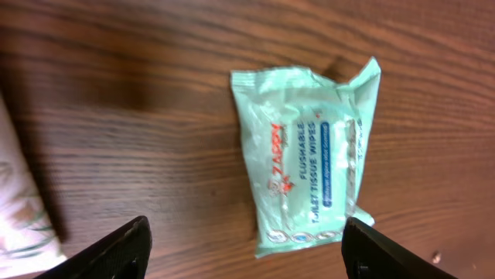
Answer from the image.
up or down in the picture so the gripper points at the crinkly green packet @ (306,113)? up
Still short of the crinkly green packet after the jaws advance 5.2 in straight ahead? nope
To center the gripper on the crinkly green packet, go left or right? right
